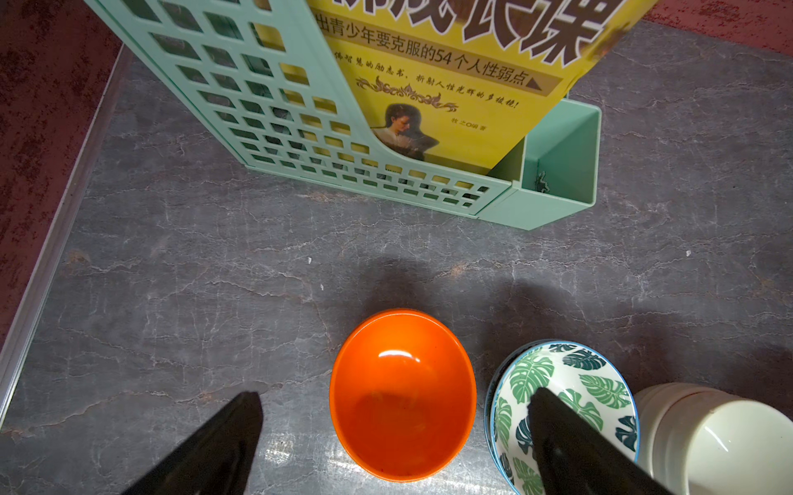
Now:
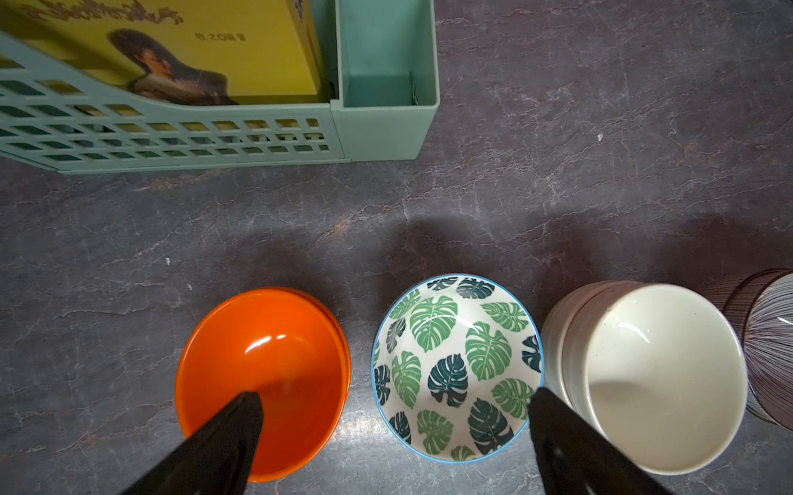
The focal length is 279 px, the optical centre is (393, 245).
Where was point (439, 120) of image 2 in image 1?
hidden
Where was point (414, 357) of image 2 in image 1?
[507, 406]
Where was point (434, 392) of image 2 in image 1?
[521, 444]
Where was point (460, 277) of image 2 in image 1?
[578, 347]
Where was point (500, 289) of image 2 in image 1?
[610, 366]
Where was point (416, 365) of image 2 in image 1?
[508, 413]
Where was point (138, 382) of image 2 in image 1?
[258, 358]
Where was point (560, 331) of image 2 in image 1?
[654, 419]
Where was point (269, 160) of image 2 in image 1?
[413, 201]
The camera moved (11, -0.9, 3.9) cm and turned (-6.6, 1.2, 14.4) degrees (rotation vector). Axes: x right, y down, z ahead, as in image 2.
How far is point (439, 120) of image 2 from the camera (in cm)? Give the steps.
Match in image 1: hidden, so can't triangulate
Depth ≈ 27.1 cm
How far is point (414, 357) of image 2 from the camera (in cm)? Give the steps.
Match in image 1: (507, 406)
Lens distortion: small, but non-square pixels can throw off triangulation
Depth ≈ 23.5 cm
